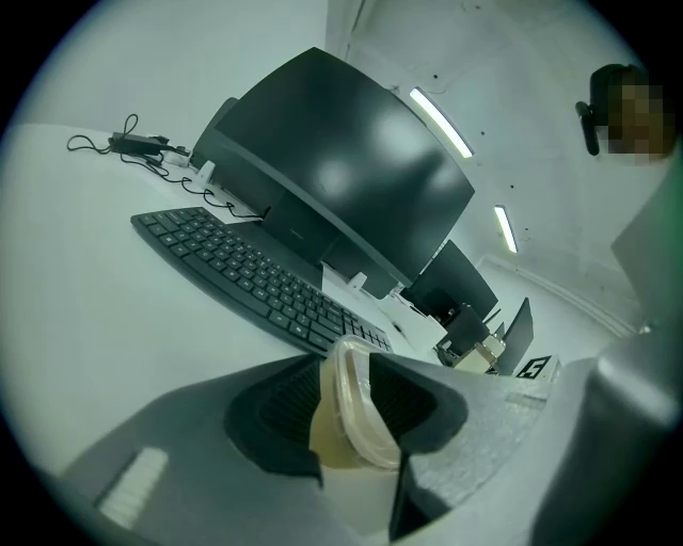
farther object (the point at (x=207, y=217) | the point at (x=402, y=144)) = the point at (x=402, y=144)
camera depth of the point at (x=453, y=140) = 150.5 centimeters
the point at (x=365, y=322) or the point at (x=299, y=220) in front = the point at (x=365, y=322)
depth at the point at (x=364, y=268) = 50.4 centimeters
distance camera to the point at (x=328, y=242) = 37.6 centimeters
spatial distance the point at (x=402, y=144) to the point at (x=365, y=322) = 36.5 centimeters
